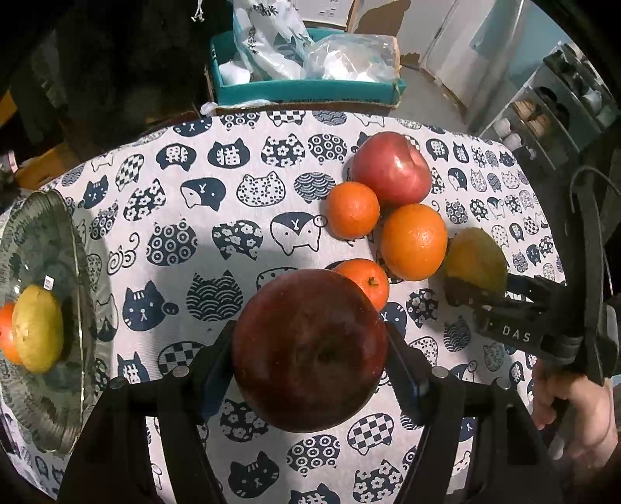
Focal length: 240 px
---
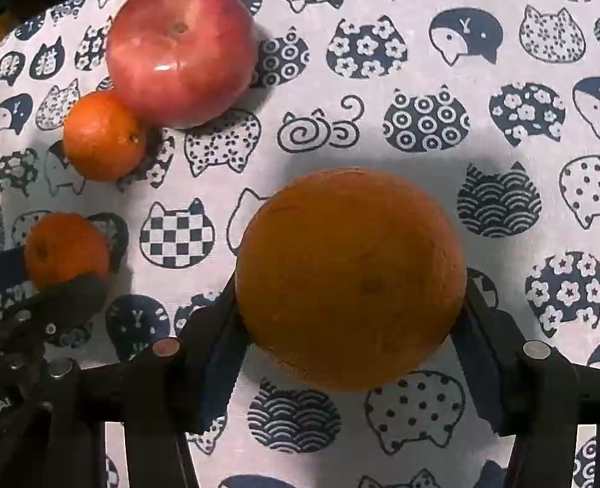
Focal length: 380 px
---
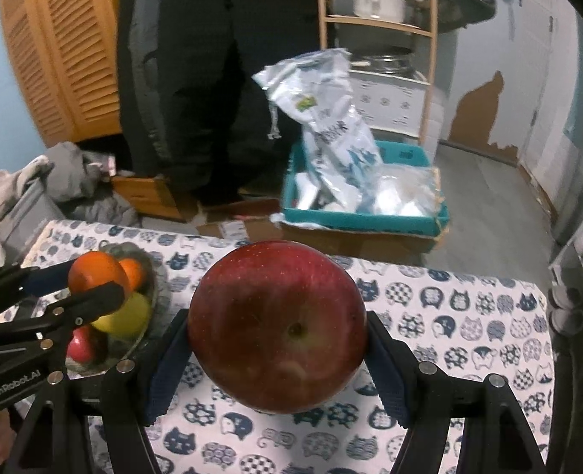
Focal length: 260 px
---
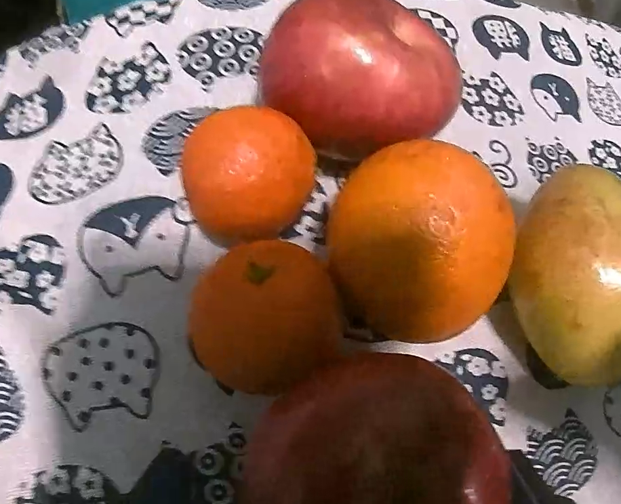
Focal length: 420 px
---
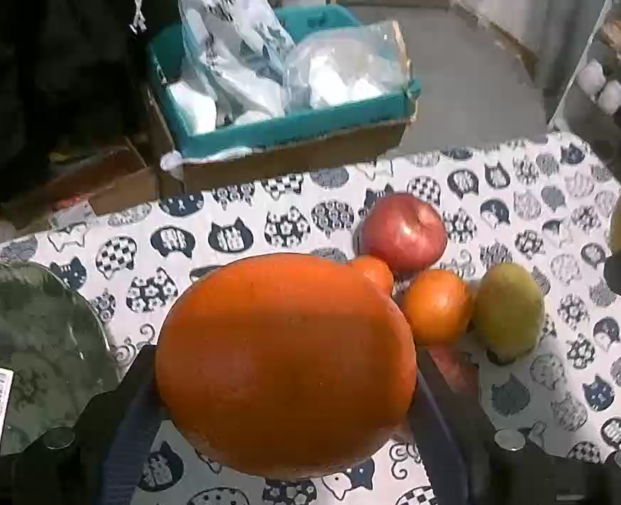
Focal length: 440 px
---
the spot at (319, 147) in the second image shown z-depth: 17.5 cm
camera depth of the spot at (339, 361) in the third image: 8.6 cm
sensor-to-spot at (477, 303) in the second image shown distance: 8.9 cm
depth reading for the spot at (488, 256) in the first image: 16.2 cm
